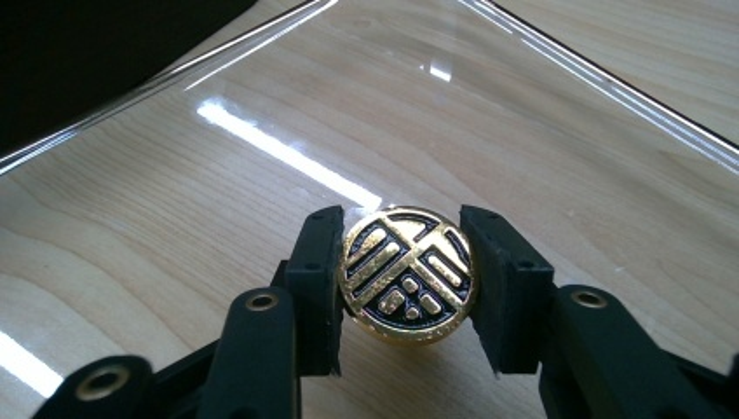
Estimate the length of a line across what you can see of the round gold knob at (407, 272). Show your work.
Real size ≈ 3.1 cm
Edge pixels: (407, 206), (407, 343)
Size in the image = 343 - 206 = 137 px
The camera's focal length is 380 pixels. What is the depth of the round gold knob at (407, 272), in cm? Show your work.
Distance = focal length · real size / size in the image = 380 · 3.1 / 137 = 8.6 cm
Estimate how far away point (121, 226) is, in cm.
14.0
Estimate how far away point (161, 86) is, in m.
0.179
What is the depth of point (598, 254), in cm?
13.9
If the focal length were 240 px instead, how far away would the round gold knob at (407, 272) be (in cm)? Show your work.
Distance = focal length · real size / size in the image = 240 · 3.1 / 137 = 5.4 cm
